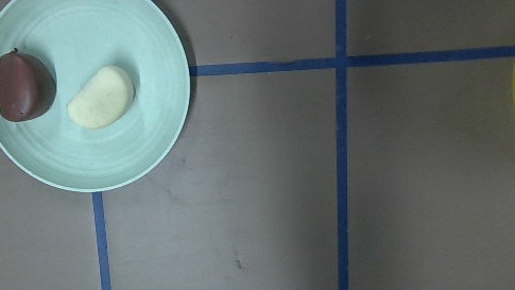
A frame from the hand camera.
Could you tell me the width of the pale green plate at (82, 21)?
About 7.9 inches.
